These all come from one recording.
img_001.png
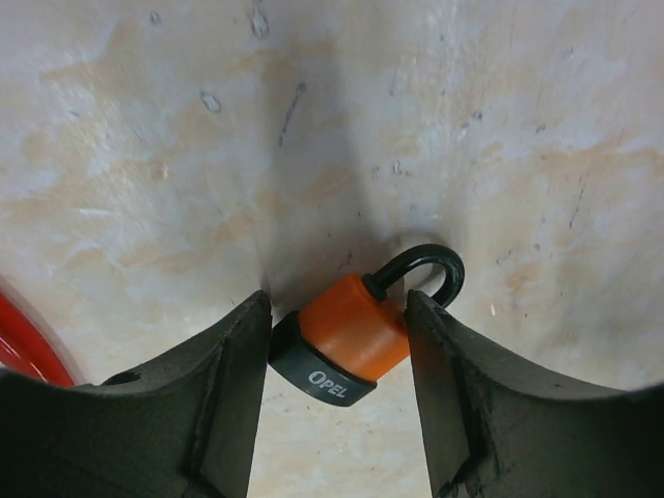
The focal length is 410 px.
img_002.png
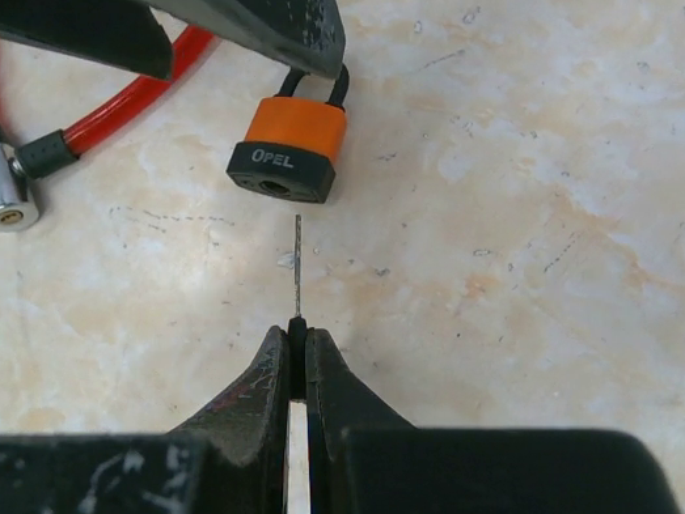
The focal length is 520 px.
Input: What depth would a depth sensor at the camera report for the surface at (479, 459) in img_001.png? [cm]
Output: 7.3
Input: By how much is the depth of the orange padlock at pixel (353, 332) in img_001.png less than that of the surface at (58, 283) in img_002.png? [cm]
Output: 11.3
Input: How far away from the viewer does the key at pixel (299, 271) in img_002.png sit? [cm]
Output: 23.2
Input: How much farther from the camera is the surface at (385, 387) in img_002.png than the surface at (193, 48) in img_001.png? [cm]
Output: 11.1
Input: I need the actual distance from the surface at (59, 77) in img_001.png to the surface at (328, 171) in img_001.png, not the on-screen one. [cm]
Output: 7.5
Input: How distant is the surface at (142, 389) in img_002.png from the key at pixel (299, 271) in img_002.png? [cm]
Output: 9.1
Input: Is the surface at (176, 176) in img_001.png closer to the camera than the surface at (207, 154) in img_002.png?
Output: yes
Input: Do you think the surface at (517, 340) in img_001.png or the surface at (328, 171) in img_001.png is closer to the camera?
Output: surface at (328, 171) in img_001.png
